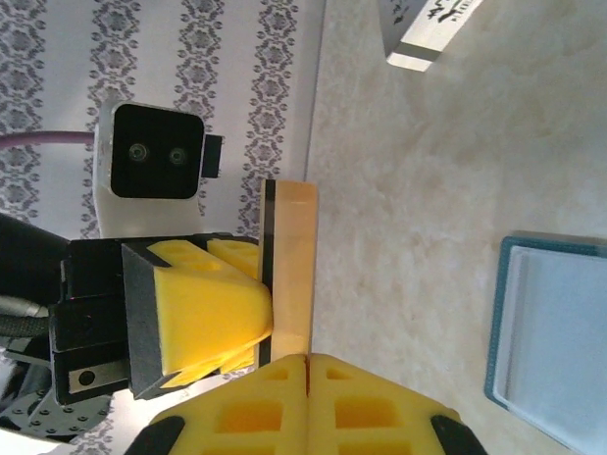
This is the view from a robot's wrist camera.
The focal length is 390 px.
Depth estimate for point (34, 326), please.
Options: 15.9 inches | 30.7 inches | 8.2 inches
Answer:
8.2 inches
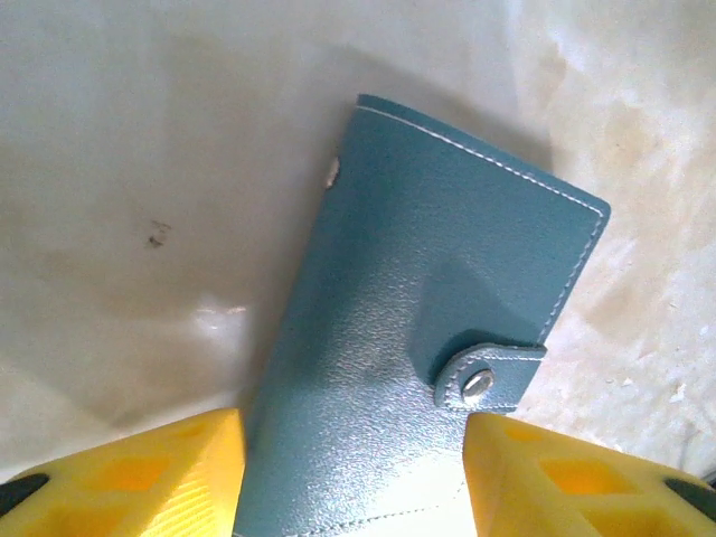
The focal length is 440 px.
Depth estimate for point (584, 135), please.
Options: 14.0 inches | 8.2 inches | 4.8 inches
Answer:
4.8 inches
